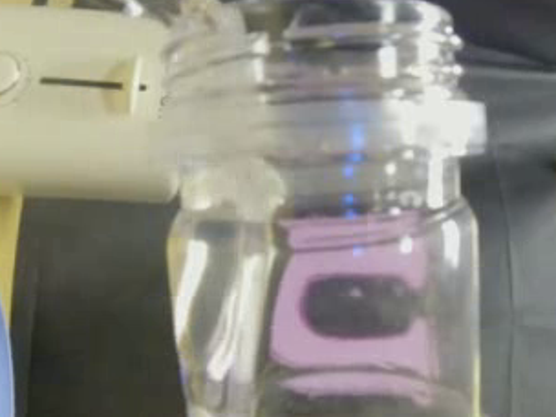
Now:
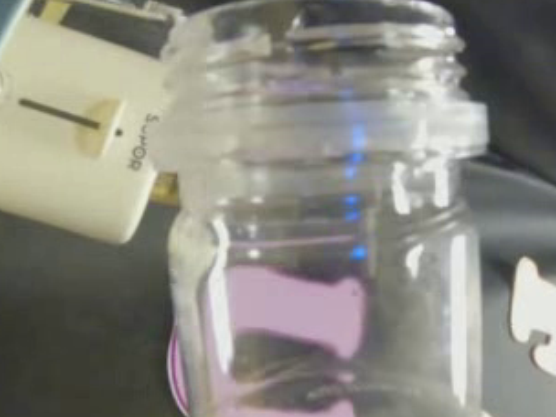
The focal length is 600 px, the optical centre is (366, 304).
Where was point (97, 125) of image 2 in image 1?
[120, 85]
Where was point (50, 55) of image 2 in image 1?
[62, 34]
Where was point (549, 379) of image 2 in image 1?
out of view
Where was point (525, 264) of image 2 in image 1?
out of view
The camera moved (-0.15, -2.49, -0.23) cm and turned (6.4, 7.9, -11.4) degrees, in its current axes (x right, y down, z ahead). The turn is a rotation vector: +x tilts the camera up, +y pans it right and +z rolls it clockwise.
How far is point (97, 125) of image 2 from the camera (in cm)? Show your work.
Match in image 1: (120, 85)
Lens distortion: too large to triangulate
Estimated depth ~ 33.5 cm
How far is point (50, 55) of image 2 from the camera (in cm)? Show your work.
Match in image 1: (62, 34)
Lens distortion: too large to triangulate
Estimated depth ~ 31.7 cm
